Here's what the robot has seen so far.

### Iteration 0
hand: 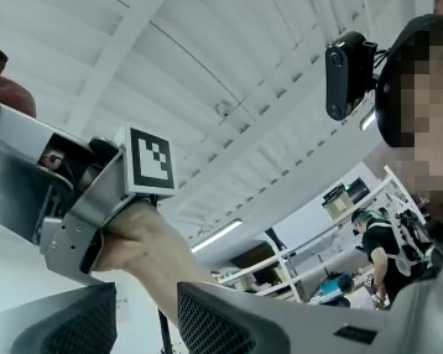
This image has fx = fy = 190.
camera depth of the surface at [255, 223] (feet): 12.9

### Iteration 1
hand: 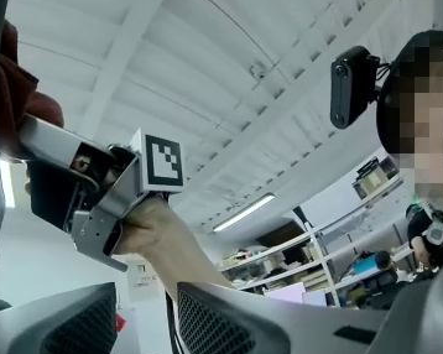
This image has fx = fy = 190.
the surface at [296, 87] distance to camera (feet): 6.0
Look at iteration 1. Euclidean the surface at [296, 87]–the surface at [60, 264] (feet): 10.8
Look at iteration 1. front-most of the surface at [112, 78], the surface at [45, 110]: surface at [45, 110]
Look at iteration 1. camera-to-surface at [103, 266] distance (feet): 6.5
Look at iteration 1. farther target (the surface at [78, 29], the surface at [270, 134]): surface at [270, 134]
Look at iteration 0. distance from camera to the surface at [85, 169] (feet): 0.4
